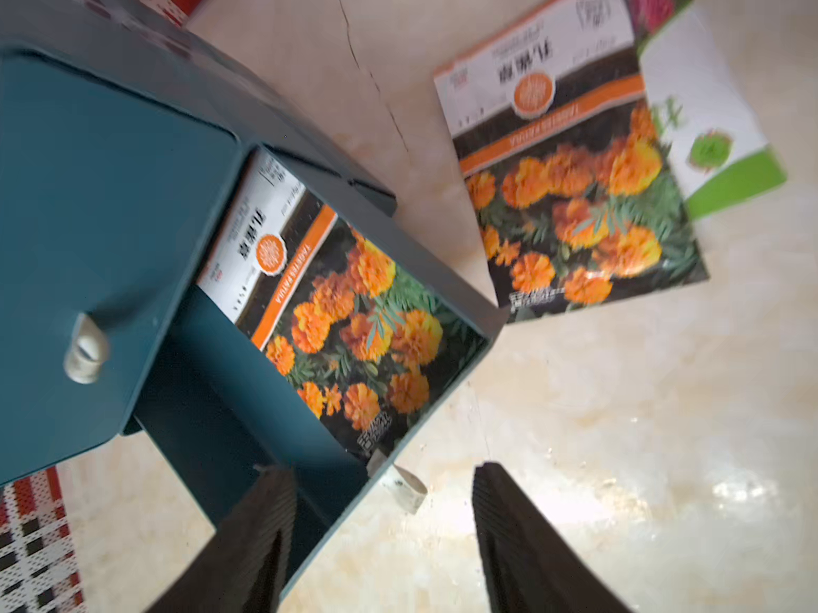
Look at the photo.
**Along the line the hand is pointing, how far ahead of the fingertips does the green bag at (712,135) lie in mm? No need to be exact. Format: JSON**
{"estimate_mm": 146}

**Find the left/right offset of the green bag at (712,135) relative to the tips of the gripper. Give it in mm. No need to be exact. Format: JSON Count left as positive.**
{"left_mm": -180}

